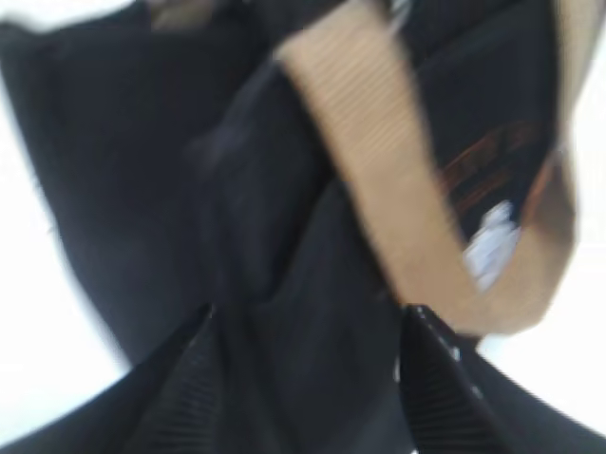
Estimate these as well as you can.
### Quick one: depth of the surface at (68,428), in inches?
2.7 in

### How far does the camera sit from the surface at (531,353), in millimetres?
224 mm

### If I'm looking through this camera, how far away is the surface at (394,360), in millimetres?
205 mm

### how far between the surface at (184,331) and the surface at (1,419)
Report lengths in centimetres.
19.8 cm

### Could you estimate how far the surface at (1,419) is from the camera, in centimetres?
23.6 cm

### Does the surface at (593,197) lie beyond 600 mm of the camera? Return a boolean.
false

